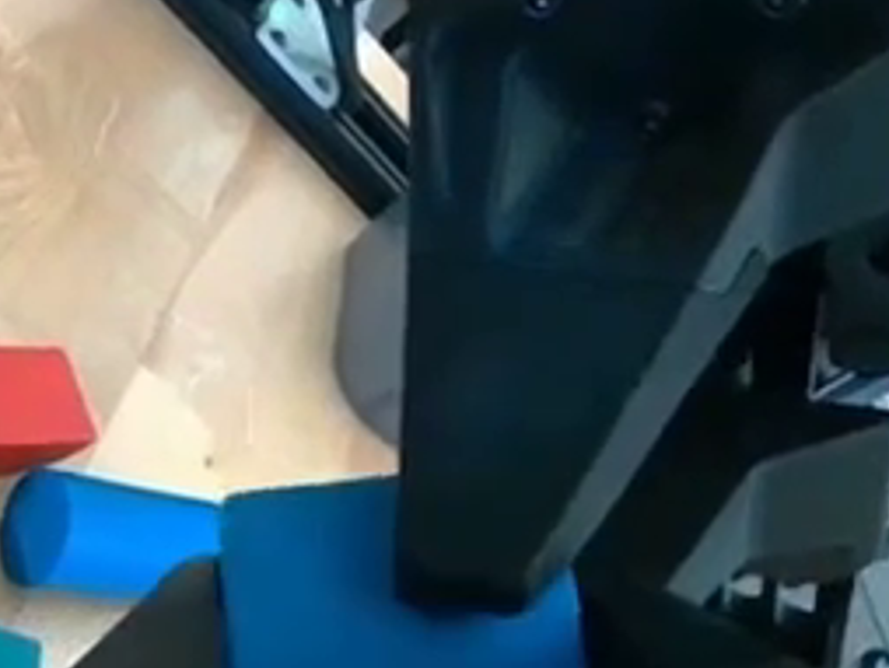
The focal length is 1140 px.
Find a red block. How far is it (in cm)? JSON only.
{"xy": [26, 424], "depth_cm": 29.2}
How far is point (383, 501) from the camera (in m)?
0.10
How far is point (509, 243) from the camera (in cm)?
11.3
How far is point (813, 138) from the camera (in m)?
0.11
